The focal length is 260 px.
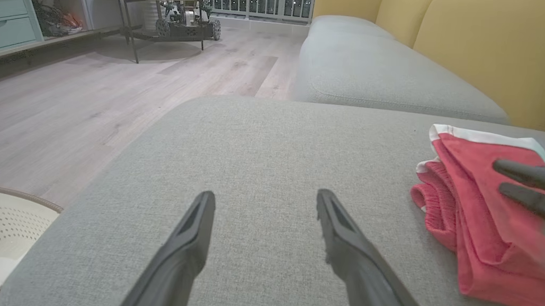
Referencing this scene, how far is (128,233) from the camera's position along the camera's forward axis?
0.223 metres

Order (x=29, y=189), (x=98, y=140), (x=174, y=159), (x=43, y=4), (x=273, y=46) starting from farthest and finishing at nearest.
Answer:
1. (x=273, y=46)
2. (x=43, y=4)
3. (x=98, y=140)
4. (x=29, y=189)
5. (x=174, y=159)

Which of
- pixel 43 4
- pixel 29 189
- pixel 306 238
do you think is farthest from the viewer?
pixel 43 4

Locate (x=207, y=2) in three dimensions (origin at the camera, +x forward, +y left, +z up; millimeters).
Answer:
(2855, 719, 1675)

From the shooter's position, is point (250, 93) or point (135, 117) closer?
point (135, 117)

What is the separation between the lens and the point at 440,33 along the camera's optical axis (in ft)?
4.040

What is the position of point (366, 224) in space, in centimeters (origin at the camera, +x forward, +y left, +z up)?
(24.4, -8.7, -6.7)

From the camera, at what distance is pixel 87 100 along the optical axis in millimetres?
1336

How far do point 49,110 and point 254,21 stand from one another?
3251 millimetres

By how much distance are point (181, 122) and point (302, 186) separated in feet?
0.761

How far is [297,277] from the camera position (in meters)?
0.202

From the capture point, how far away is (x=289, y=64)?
228.9 centimetres

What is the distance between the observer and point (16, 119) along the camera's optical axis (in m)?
1.107

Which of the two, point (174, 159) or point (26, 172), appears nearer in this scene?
point (174, 159)

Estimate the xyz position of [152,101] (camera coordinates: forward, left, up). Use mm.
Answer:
(1389, 654, 279)

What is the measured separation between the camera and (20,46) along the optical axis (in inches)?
60.76

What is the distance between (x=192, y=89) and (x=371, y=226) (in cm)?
154.5

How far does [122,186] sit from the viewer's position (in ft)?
0.909

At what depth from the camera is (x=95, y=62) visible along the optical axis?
6.225ft

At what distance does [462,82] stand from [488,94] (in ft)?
0.293

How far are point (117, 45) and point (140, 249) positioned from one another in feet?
9.272

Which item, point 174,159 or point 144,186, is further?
point 174,159

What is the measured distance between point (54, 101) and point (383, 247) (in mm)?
1672
